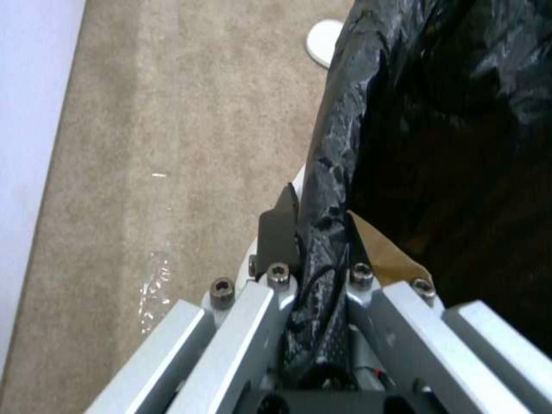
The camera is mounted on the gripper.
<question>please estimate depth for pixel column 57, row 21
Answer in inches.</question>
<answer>It's about 23.4 inches away.</answer>
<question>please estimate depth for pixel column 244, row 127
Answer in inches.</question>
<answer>It's about 25.9 inches away.</answer>
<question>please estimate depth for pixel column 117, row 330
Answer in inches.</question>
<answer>It's about 17.4 inches away.</answer>
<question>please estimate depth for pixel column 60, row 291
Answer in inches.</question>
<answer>It's about 17.8 inches away.</answer>
